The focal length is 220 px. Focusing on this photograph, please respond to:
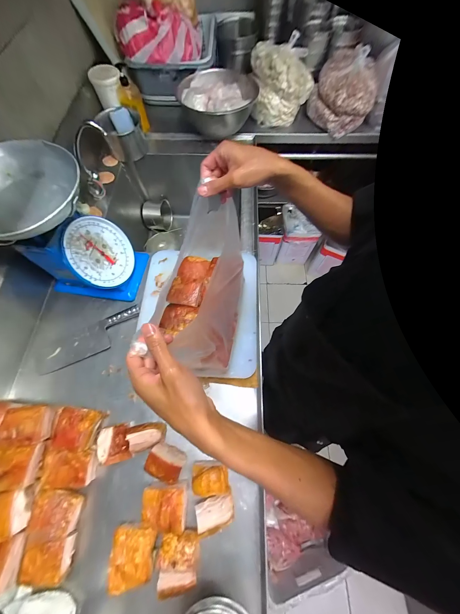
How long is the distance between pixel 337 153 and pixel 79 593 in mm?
1686

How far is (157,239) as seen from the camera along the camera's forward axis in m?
1.111

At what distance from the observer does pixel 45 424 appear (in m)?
0.491

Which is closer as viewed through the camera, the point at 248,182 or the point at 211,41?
the point at 248,182

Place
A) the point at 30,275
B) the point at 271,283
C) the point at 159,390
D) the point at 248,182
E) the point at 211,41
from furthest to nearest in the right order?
the point at 271,283 > the point at 211,41 > the point at 30,275 > the point at 248,182 > the point at 159,390

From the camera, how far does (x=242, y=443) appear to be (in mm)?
239

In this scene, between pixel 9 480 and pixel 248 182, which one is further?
pixel 9 480

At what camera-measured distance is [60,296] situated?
0.690 meters

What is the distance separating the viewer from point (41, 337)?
0.655 m

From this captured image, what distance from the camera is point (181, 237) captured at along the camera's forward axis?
1183mm

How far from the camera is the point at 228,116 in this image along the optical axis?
2.670ft

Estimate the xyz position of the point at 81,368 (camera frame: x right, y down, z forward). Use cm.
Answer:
(-41.6, 17.2, 61.1)

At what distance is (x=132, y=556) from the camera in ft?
1.394

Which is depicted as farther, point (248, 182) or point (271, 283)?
point (271, 283)

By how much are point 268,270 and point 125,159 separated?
109.0 centimetres

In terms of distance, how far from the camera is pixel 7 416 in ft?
1.585

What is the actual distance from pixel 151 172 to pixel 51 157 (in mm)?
585

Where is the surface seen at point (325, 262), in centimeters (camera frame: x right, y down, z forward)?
(64.3, -30.0, 147.2)

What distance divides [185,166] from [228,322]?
864mm

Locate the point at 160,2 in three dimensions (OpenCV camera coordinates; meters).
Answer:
(-0.256, -1.118, 0.803)

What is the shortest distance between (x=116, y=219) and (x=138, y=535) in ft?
3.670

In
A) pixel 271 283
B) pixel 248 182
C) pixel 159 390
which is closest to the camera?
pixel 159 390

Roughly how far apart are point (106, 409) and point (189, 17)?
4.606 feet
